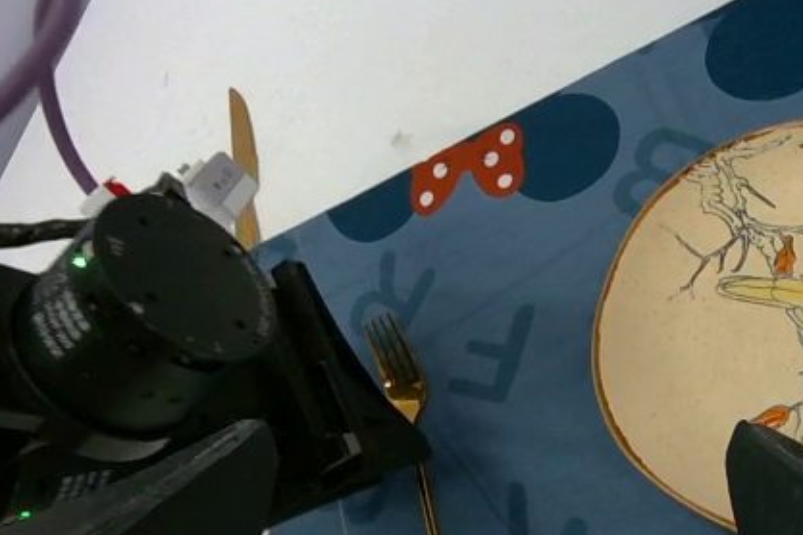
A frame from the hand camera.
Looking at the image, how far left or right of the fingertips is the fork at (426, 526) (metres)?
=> 0.036 m left.
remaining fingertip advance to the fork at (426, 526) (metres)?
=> 0.095 m.
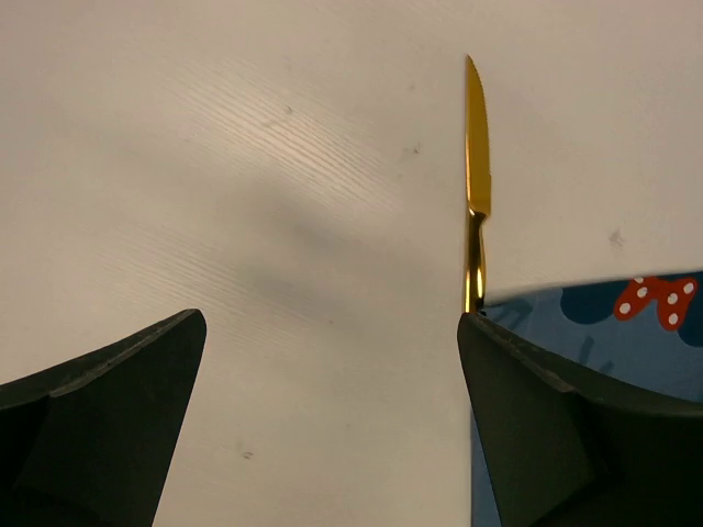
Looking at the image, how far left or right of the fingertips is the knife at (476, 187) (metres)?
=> 0.104 m right.
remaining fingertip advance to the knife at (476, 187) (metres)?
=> 0.177 m.
